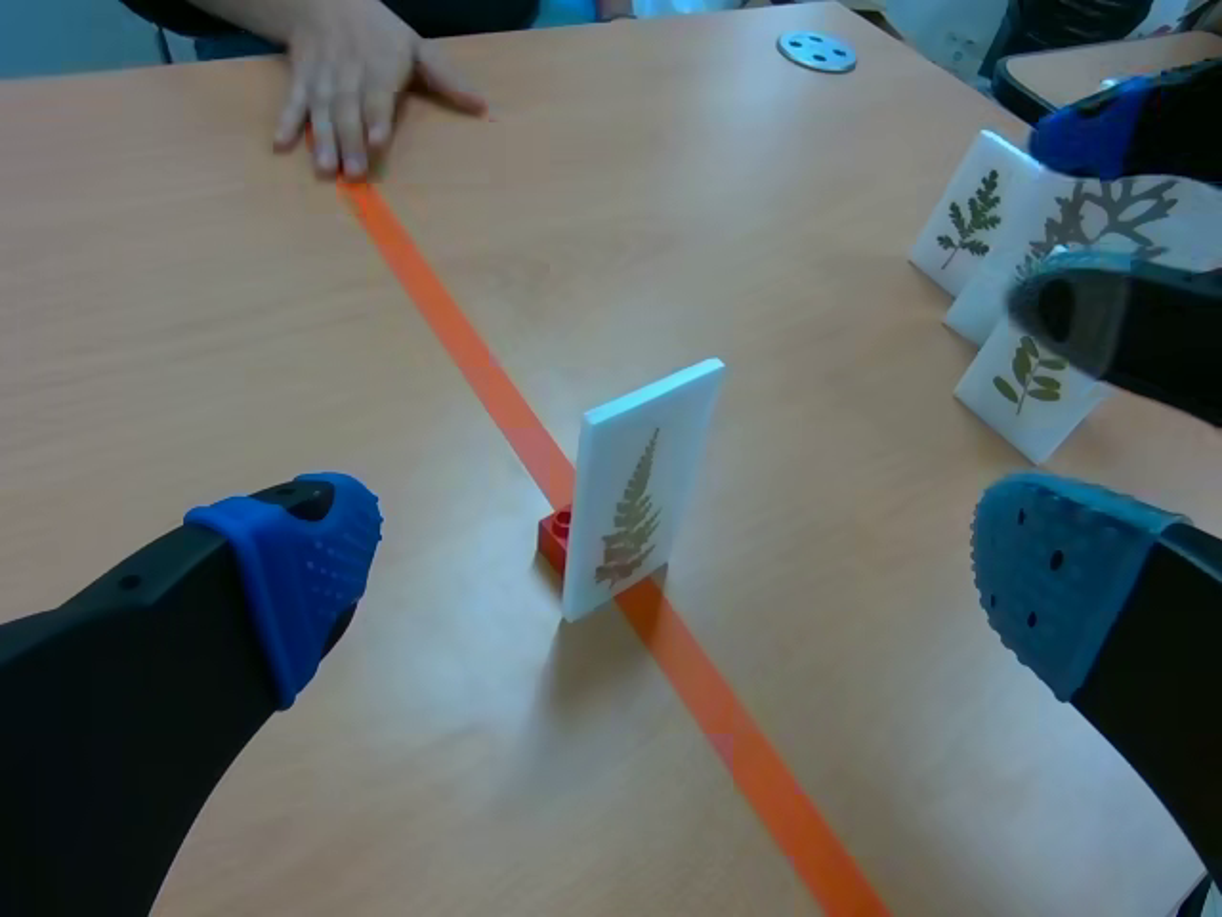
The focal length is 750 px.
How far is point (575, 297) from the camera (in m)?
0.419
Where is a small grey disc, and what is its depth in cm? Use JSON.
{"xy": [821, 52], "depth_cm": 67.0}
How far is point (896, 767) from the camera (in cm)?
28.5
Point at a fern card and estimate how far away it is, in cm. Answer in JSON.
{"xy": [642, 440], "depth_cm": 24.2}
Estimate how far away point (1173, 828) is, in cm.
28.7
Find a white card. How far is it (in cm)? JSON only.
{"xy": [978, 205], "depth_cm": 45.1}
